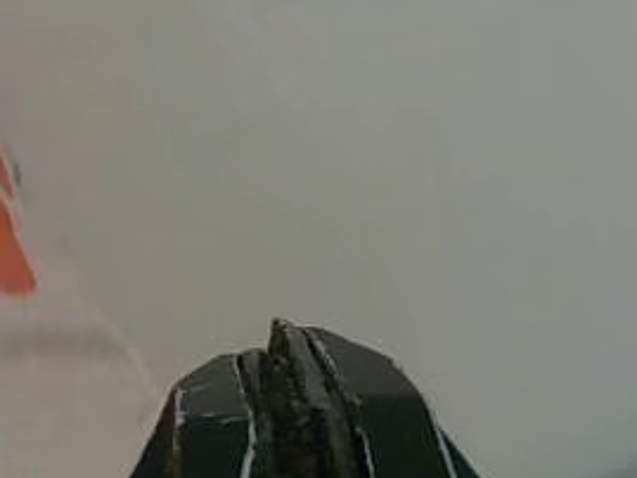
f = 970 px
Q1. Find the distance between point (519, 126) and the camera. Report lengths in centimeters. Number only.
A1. 26.0

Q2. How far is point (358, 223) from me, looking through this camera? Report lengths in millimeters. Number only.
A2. 241

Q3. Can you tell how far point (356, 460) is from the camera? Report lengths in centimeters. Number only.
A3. 7.4

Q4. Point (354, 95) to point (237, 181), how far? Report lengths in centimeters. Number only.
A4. 4.1

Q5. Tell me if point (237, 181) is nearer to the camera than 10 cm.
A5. No.

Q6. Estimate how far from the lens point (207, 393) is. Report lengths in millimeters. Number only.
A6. 85

